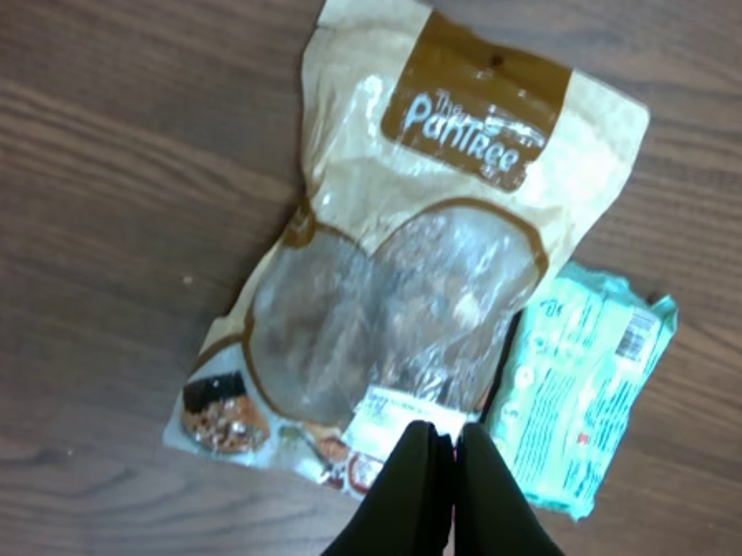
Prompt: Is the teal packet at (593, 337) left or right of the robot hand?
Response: right

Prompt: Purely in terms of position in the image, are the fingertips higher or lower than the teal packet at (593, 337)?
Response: lower

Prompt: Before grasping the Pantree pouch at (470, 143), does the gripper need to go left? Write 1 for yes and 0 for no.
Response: 0

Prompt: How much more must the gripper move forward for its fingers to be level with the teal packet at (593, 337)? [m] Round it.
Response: approximately 0.15 m

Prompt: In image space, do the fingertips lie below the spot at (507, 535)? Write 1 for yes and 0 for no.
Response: 0

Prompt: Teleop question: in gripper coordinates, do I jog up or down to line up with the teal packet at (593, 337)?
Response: down

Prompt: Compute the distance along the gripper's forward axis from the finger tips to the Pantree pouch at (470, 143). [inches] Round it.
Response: approximately 6 in

